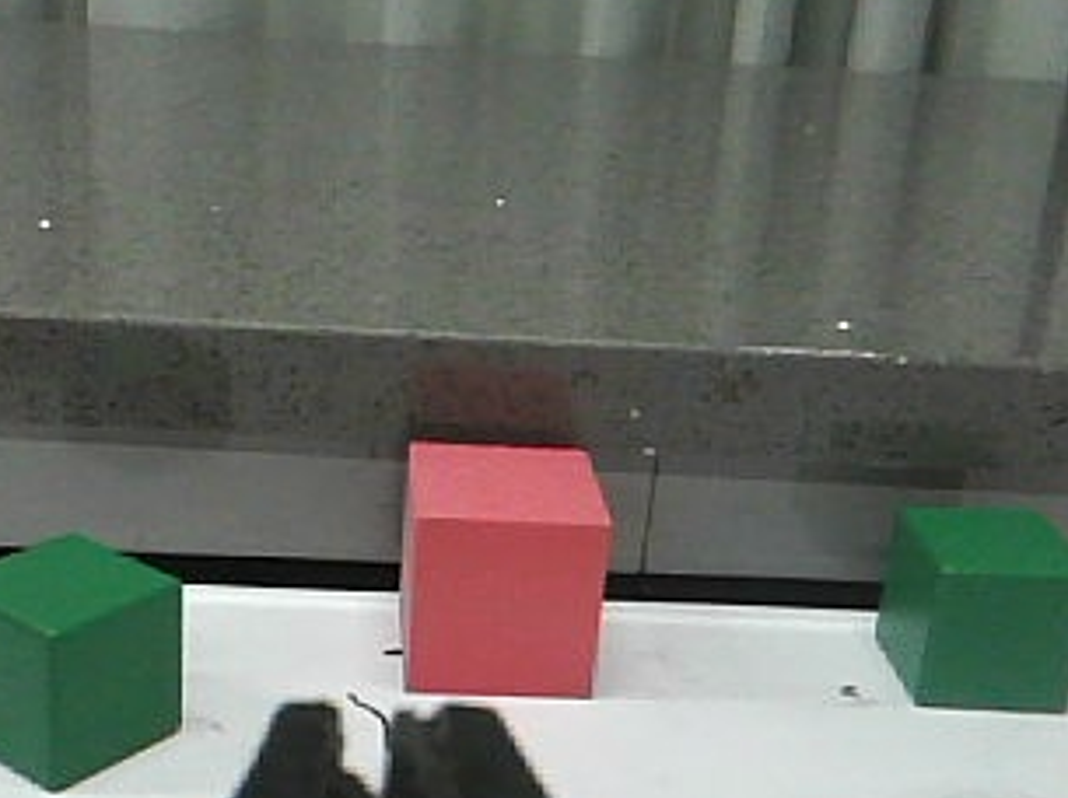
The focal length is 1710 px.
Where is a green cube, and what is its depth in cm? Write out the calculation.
Location: (61, 656)
Edge pixels: (63, 537), (63, 789)
Size in pixels = 789 - 537 = 252 px
Actual size ≈ 7.3 cm
Distance = focal length · actual size / size in pixels = 1710 · 7.3 / 252 = 49.5 cm
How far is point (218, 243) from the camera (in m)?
0.652
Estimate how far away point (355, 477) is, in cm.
58.4
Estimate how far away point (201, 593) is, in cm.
58.4
